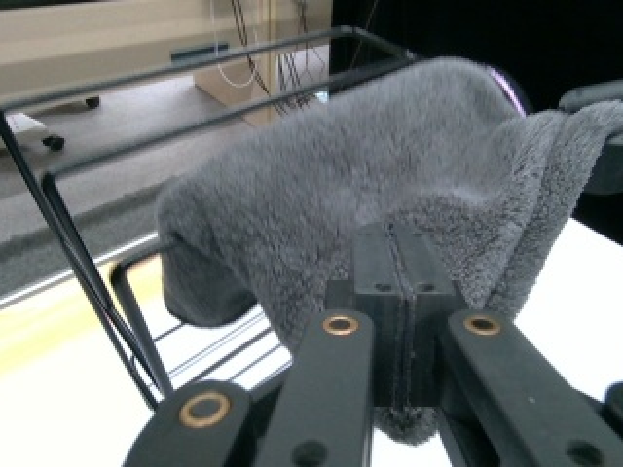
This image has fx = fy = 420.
Depth of the point at <435, 440> from the viewer? (Unit: m) No need to be exact.
=> 0.3 m
What's the 3D distance the point at <402, 139> to the point at <222, 141>? (Unit: m) No need to be exact.
=> 1.7 m
Estimate the camera's range to the point at <236, 92>. (Unit: m) No need to be exact.
=> 1.9 m
From this vantage point, how far off is the point at <222, 141>? (Unit: m) No need to be exact.
=> 1.8 m
Work out how far the point at <195, 80> is from the camera's viewpoint. (Unit: m) No need to be exact.
=> 2.1 m
